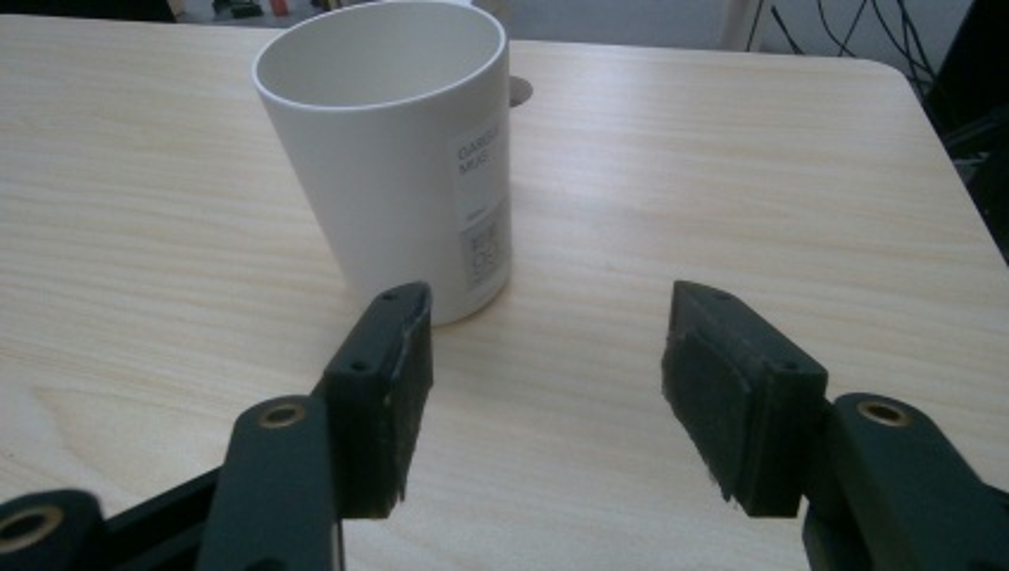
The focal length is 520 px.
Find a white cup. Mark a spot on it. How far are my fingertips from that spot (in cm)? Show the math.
Where the fingertips would meet: at (544, 316), depth ≈ 11.2 cm
White cup: at (379, 77), depth ≈ 19.2 cm
Forward = object depth - fingertip depth = 19.2 - 11.2 = 8.0 cm
Right of the fingertips ≈ -5.5 cm
Down from the fingertips ≈ -8.4 cm
Total distance = √(forward² + right² + down²) = √(8.0² + (-5.5)² + (-8.4)²) = 12.8 cm
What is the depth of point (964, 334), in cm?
19.0
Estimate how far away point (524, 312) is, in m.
0.209
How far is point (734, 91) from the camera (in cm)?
32.3
